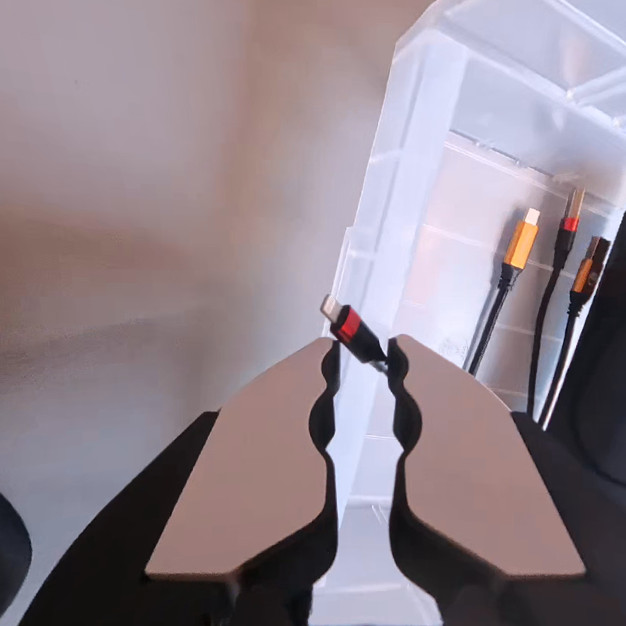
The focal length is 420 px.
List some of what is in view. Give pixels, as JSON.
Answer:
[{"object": "red-plug cable", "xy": [570, 223]}, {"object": "orange-plug cable", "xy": [519, 242]}]

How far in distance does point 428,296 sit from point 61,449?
0.169 meters

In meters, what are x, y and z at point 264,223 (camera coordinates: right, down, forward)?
(-0.017, -0.034, 0.179)

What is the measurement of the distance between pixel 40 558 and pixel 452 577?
19.0cm

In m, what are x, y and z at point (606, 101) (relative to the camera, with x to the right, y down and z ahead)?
(0.094, -0.066, 0.131)

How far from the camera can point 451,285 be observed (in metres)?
0.202

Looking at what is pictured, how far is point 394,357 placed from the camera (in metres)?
0.120

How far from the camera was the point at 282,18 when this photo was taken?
16.8 centimetres

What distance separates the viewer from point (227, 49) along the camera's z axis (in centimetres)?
16.6

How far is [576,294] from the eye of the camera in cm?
20.8

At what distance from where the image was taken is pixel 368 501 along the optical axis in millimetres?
213

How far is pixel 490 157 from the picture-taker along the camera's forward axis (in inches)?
7.66

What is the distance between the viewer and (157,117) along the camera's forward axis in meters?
0.165

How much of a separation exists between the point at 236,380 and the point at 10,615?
13.6 cm
